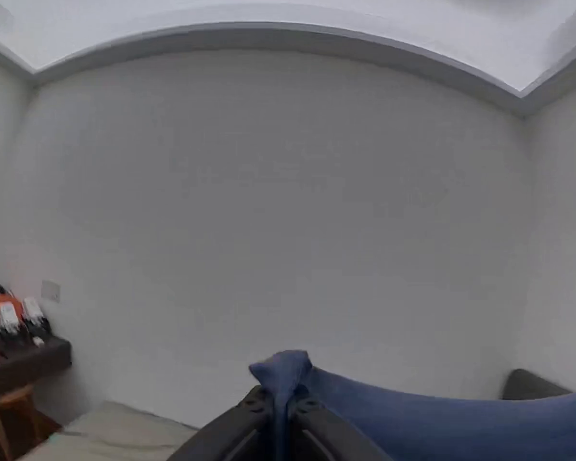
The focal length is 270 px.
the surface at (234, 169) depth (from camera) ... 1.081 m
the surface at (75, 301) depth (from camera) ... 1.034 m
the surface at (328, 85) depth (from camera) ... 1.123 m
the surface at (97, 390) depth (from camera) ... 0.970 m
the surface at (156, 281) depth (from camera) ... 1.032 m
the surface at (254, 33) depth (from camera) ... 1.070 m
